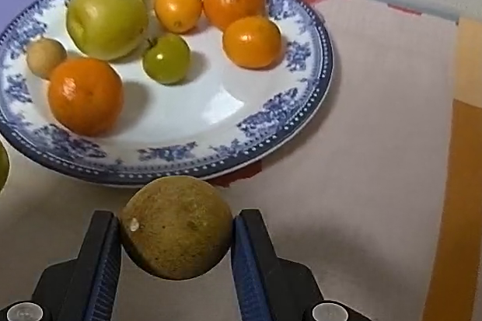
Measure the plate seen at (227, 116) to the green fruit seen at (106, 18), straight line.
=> About 0.092 meters.
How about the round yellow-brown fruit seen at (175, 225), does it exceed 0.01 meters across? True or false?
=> True.
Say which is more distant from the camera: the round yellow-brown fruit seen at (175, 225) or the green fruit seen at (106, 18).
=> The green fruit.
